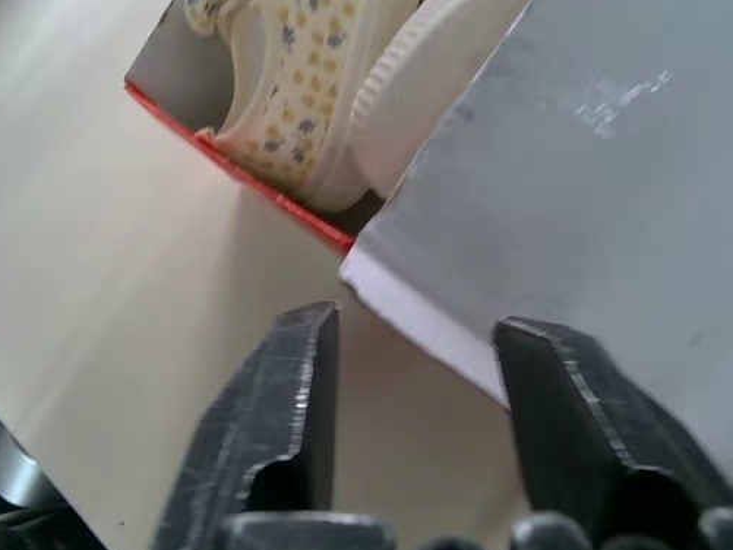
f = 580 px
**Question:** So how far away from us is point column 155, row 107 in this picture? Round it. Don't use digits.
**Answer:** twenty-four centimetres

**Question:** Which is the more faraway one, point column 168, row 50 or point column 114, row 296?
**Answer:** point column 114, row 296

**Question:** how far away is point column 50, row 457 from the camera in this shot
Round it. Don't use digits.
**Answer:** thirty centimetres

**Question:** How far is point column 173, row 340 from where the picture was taken? Round it. Don't use digits.
**Answer:** twenty-nine centimetres

**Question:** At what distance from the camera does point column 73, row 362 appear? Round it. Don't use digits.
**Answer:** thirty-two centimetres

